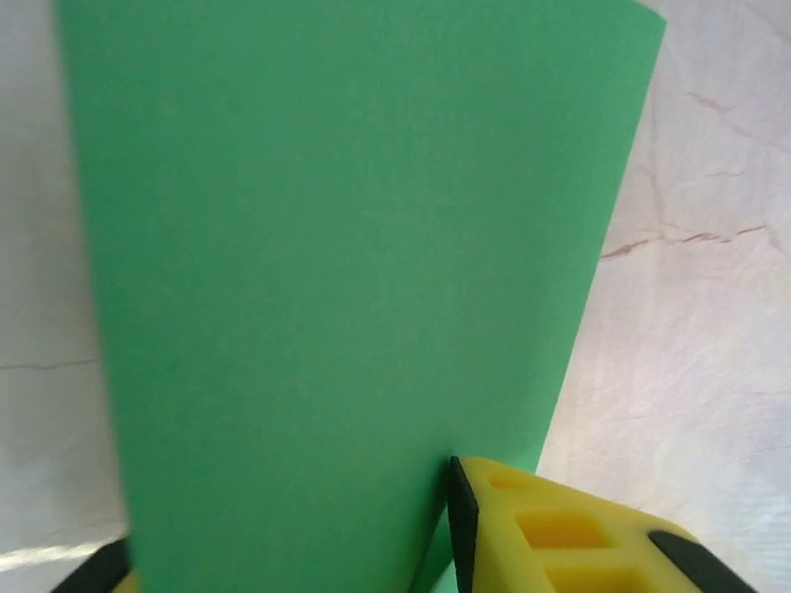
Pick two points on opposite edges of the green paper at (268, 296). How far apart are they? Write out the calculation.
Real size: about 8.7 cm
Edges: (95, 296), (585, 296)
Apparent size = 585 - 95 = 490 px
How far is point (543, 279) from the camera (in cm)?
9.3
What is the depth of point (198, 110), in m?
0.06
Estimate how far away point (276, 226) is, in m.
0.07
